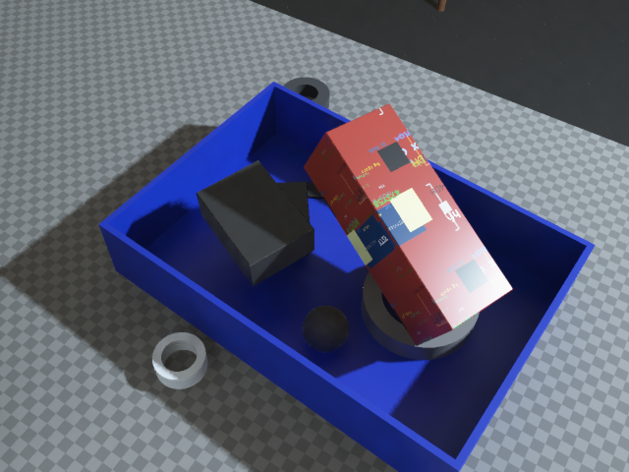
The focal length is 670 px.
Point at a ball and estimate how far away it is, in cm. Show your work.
Location: (325, 328)
Opposite edges: (325, 306), (325, 352)
Apparent size = 352 - 306 = 46 px
Actual size: about 4.1 cm
Depth = focal length * actual size / apparent size = 670 * 4.1 / 46 = 59.7 cm
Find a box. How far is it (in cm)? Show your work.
Location: (405, 224)
Opposite edges: (338, 126), (466, 320)
Apparent size = sqrt((466 - 338)^2 + (320 - 126)^2) = 232 px
Actual size: about 19.4 cm
Depth = focal length * actual size / apparent size = 670 * 19.4 / 232 = 56.0 cm
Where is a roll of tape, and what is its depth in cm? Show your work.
Location: (176, 345)
Opposite edges: (173, 333), (187, 388)
Apparent size = sqrt((187 - 173)^2 + (388 - 333)^2) = 57 px
Actual size: about 5.1 cm
Depth = focal length * actual size / apparent size = 670 * 5.1 / 57 = 59.9 cm
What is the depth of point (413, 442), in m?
0.51
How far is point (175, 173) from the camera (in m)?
0.68
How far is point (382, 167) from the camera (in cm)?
57.2
